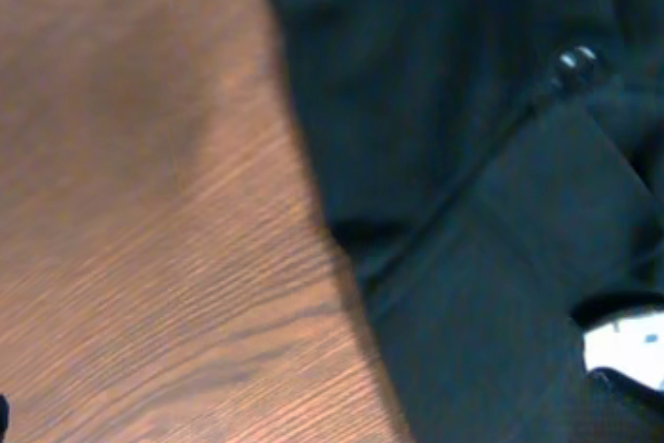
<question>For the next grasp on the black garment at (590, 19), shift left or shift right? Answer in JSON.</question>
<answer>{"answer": "right"}</answer>
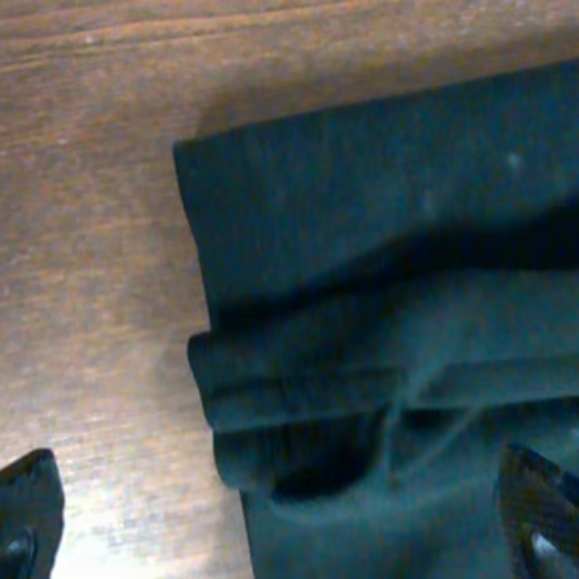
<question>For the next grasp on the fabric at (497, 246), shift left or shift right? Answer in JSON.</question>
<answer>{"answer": "right"}</answer>
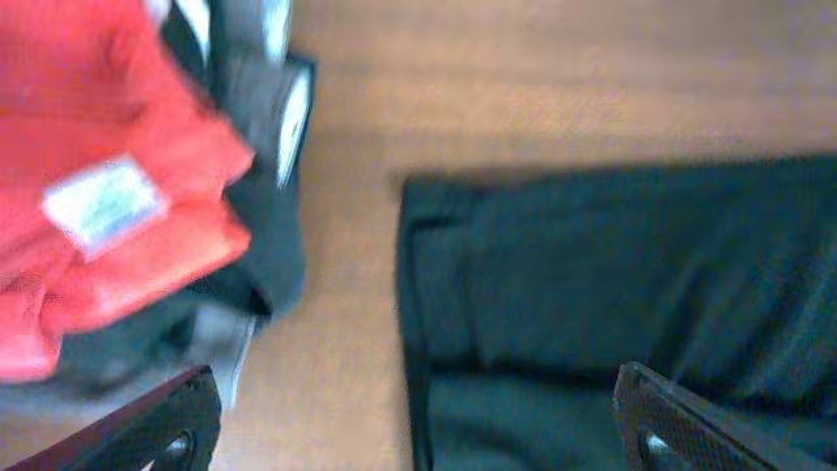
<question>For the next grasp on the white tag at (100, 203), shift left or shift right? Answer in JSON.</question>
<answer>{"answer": "left"}</answer>
